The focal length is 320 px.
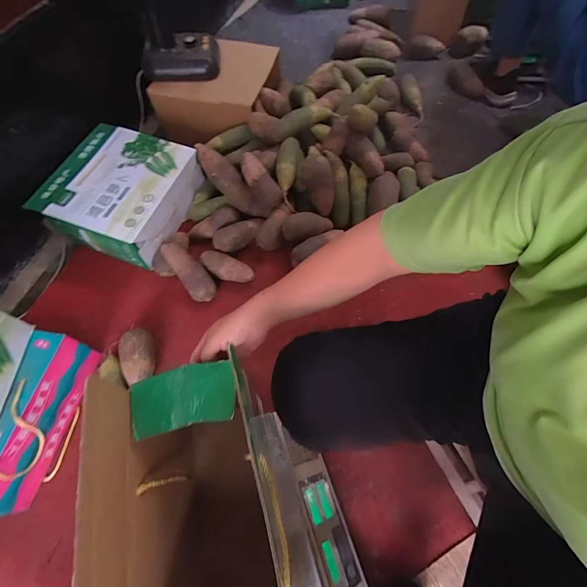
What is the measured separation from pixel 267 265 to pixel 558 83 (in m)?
1.206

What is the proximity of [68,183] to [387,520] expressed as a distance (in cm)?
113.2

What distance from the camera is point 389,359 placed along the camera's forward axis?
39.0 cm

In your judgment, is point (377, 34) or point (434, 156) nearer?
point (434, 156)

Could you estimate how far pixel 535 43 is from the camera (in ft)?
3.733

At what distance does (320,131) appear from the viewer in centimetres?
97.1

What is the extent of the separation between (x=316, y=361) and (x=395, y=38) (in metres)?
1.609

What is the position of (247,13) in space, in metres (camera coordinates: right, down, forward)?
(-0.237, -1.431, 1.620)

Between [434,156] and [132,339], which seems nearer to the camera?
[132,339]

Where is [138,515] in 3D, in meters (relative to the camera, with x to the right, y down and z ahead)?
(-0.172, 0.247, 0.353)

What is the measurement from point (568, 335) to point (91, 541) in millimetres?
397

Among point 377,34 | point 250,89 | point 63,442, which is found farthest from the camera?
point 377,34

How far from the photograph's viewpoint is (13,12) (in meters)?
0.772

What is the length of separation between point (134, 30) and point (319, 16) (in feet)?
3.259

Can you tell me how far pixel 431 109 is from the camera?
1.187m

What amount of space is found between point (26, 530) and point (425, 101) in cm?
169.1

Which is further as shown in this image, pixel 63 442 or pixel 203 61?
pixel 203 61

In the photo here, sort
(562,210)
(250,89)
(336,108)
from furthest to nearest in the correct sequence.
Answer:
(250,89) > (336,108) > (562,210)

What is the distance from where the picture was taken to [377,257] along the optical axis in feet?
1.208

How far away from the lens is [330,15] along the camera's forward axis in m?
1.589

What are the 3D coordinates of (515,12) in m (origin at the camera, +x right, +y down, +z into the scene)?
(0.739, -0.936, 1.057)

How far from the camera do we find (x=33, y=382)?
0.646m

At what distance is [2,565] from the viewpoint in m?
0.625
